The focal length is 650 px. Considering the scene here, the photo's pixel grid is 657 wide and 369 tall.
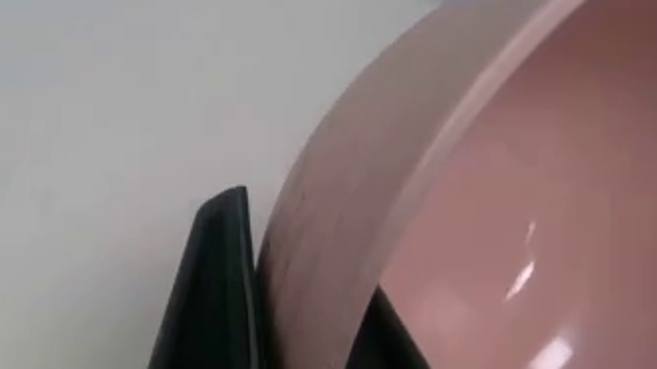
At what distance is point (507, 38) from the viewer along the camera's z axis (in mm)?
75

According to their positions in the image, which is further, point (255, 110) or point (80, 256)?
point (255, 110)

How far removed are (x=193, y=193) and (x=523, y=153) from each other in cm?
28.7

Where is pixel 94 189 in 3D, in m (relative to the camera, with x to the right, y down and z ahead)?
(-0.145, 0.002, 0.385)

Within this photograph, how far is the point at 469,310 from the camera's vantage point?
159mm

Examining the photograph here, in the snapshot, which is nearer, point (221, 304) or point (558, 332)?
point (221, 304)

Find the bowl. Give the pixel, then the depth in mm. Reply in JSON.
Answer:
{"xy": [618, 221], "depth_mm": 162}

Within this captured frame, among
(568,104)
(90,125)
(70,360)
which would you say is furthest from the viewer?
(90,125)

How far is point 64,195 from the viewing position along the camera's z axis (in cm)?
37.5

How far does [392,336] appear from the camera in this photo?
0.084 metres

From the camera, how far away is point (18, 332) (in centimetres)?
31.2

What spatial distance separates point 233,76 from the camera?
496 mm

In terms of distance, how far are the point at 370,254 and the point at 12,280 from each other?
0.316 meters

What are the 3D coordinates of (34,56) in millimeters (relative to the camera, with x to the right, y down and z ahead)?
(-208, -91, 440)

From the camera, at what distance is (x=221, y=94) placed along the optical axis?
1.572 ft

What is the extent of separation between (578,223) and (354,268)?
0.105 m

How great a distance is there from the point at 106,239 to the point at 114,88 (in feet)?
0.429

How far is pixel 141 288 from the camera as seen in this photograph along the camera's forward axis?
35.3 cm
